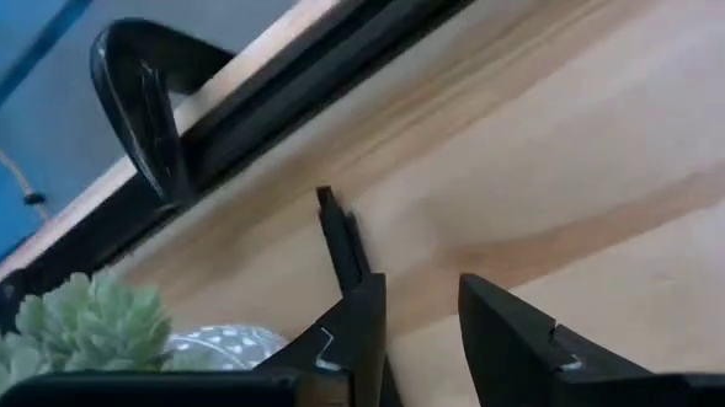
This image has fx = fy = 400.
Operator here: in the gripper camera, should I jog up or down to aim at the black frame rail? up
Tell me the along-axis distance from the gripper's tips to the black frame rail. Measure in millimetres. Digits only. 73
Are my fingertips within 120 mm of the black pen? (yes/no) Yes
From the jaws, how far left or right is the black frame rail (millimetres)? 46 to the left
